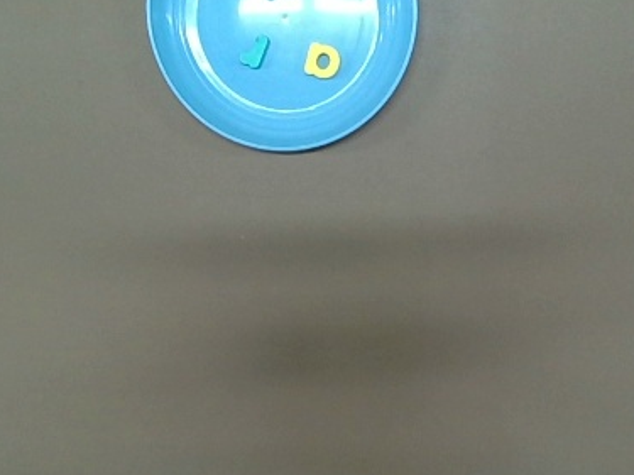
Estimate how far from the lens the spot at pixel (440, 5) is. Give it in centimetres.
Approx. 49.5cm.
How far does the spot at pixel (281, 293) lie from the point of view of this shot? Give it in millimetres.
Approx. 554mm.
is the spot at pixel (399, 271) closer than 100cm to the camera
Yes.
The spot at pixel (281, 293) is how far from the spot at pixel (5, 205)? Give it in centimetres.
Approx. 24.1cm.
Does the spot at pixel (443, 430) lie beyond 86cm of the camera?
No.
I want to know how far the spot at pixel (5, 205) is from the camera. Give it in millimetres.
Approx. 558mm.
